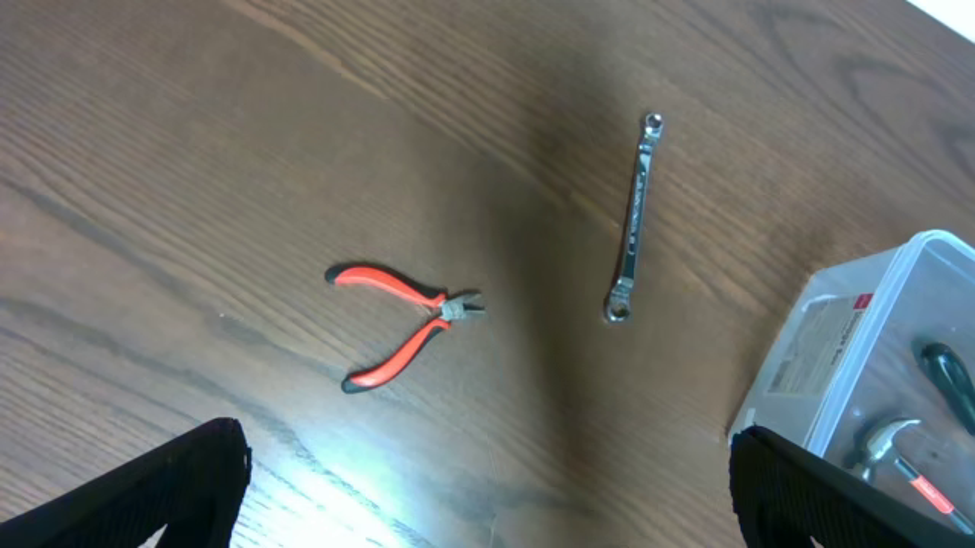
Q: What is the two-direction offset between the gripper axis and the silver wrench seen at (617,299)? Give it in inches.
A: Right by 3.7 in, then down by 4.1 in.
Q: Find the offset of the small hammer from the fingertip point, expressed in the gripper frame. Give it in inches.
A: Right by 11.4 in, then down by 8.1 in, then forward by 8.0 in.
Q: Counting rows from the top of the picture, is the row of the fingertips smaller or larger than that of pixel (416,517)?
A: Smaller.
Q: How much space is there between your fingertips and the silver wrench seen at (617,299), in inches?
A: ~11.3 in.
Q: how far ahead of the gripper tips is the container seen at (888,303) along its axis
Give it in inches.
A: ~7.1 in.
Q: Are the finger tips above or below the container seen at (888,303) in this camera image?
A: Below.
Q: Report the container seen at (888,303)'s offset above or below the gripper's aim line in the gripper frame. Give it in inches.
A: Down by 2.7 in.
